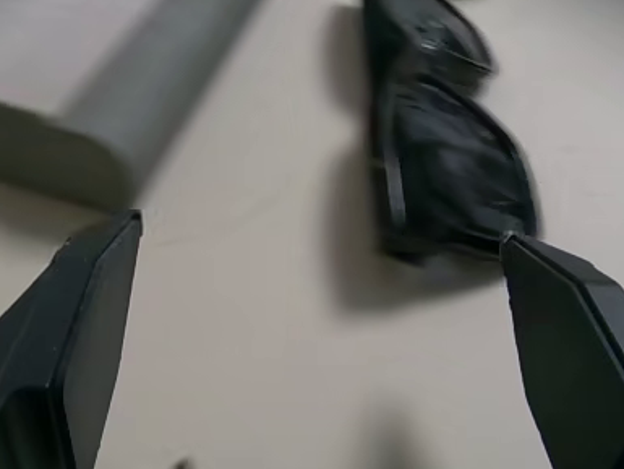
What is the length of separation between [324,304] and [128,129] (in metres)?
0.067

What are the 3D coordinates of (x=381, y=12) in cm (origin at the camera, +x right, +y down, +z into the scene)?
(2.4, -7.6, 22.0)

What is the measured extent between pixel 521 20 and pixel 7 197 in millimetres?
218

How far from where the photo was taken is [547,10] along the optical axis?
285 millimetres

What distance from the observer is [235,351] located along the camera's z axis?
15.3 centimetres

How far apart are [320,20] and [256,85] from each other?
0.173ft

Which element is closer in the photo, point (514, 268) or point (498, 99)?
point (514, 268)

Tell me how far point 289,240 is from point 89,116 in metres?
0.062

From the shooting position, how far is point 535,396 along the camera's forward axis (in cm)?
11.2

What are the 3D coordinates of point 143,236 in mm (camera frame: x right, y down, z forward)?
(-46, 0, 171)

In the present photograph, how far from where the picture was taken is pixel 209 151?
0.196 metres

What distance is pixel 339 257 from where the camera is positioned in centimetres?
17.8

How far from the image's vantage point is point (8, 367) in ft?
0.254

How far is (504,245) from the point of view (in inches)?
5.07

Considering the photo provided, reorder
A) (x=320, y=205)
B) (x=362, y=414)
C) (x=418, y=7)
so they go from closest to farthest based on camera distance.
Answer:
(x=362, y=414)
(x=320, y=205)
(x=418, y=7)

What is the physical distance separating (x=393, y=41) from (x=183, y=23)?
69 mm

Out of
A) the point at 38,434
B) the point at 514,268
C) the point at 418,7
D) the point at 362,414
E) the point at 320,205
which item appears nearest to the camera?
the point at 38,434

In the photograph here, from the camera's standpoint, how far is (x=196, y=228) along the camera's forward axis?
0.576ft

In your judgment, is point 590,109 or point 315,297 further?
point 590,109

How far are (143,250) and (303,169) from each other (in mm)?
57

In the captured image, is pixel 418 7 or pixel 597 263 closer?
pixel 597 263

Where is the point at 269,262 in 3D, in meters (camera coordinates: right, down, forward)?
(-0.012, 0.007, 0.172)

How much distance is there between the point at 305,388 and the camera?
0.150m
